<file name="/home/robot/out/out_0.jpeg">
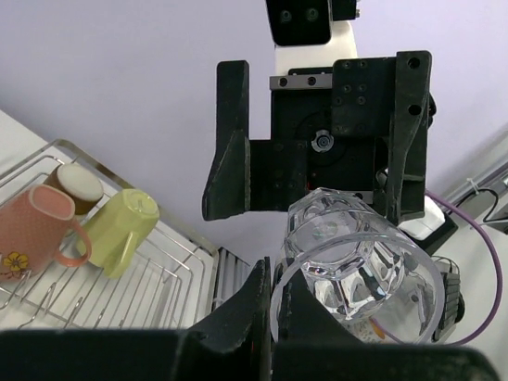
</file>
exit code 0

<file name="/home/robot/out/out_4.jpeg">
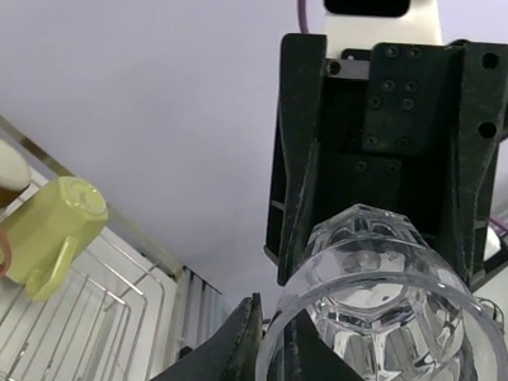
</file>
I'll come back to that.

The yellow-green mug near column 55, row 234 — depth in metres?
0.501 m
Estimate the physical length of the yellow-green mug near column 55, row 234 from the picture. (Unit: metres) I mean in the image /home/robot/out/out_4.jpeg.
0.128 m
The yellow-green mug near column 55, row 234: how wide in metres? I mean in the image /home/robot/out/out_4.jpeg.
0.078 m
